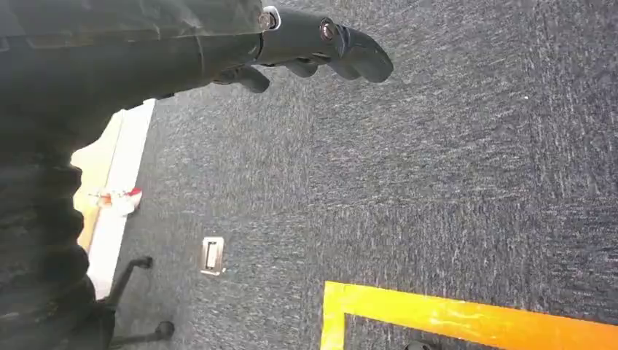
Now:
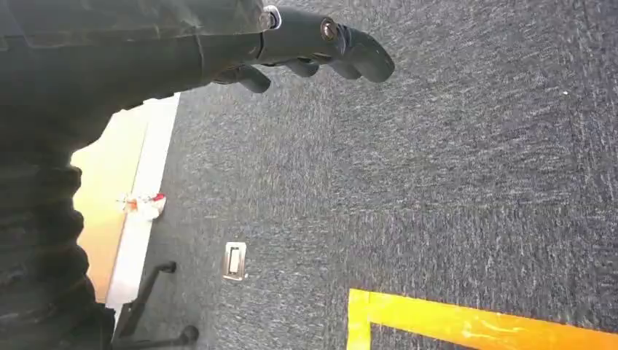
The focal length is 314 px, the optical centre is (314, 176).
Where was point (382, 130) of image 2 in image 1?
[359, 128]
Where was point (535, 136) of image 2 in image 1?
[499, 137]
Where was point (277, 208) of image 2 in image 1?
[255, 203]
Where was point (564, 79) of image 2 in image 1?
[525, 85]
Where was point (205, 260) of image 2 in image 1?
[181, 255]
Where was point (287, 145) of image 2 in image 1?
[266, 141]
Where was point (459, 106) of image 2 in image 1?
[432, 107]
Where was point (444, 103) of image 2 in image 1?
[418, 104]
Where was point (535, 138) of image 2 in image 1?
[499, 139]
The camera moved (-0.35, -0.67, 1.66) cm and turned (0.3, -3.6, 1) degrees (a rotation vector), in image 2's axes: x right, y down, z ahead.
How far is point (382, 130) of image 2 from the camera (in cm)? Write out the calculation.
Match in image 1: (359, 128)
Lens distortion: small
Without the rotation = (359, 128) rotated by (-0.3, 3.6, -1) degrees = (378, 128)
Shift in x = 378 − 382 = -4 px, too small to triangulate
Depth by eye ≈ 68.9 cm
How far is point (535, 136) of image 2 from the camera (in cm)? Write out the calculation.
Match in image 1: (499, 137)
Lens distortion: small
Without the rotation = (499, 137) rotated by (-0.3, 3.6, -1) degrees = (526, 134)
Shift in x = 526 − 535 = -9 px, too small to triangulate
Depth by eye ≈ 47.5 cm
